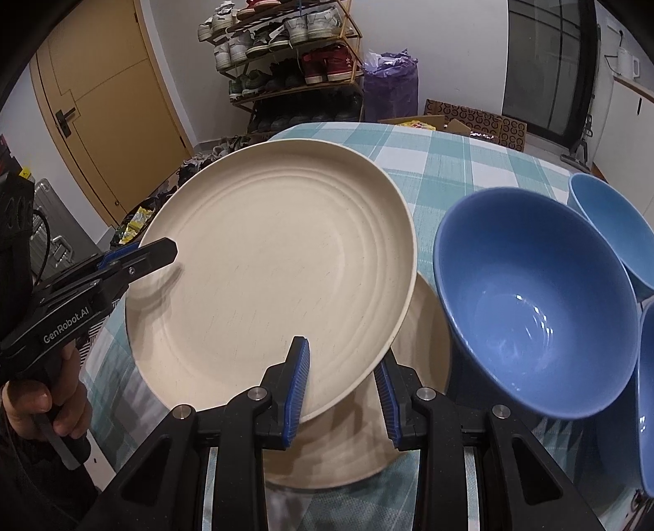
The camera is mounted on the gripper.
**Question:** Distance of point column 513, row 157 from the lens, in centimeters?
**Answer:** 34.3 cm or so.

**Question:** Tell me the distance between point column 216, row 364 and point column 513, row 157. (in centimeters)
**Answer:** Approximately 52.3 cm.

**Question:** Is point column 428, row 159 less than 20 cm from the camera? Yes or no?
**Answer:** no

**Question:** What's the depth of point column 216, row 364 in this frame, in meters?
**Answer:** 0.133 m from the camera.

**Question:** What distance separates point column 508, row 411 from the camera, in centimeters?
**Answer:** Around 5.6 cm.

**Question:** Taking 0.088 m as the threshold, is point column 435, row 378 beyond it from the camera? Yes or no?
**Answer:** yes

